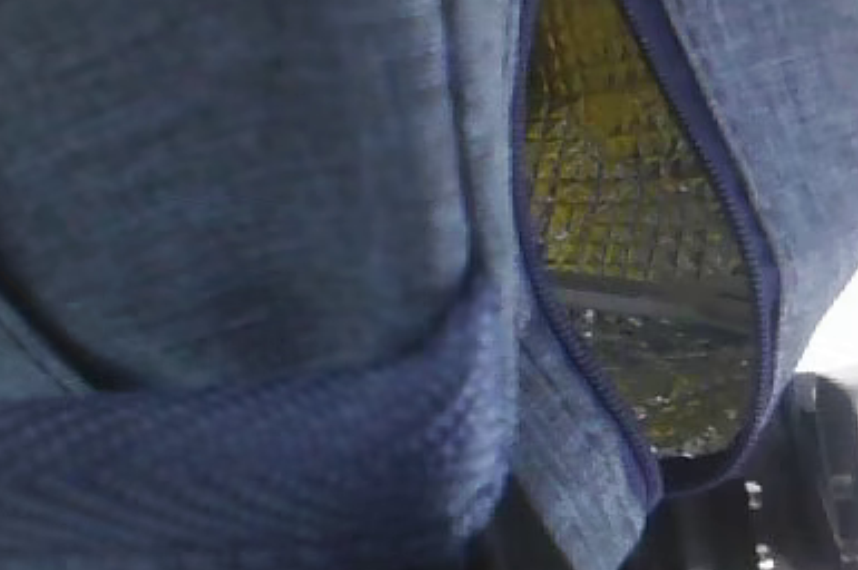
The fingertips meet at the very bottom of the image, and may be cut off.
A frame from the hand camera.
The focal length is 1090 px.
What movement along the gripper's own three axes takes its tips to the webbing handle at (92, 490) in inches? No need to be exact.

Left by 1 inch, up by 1 inch, back by 1 inch.

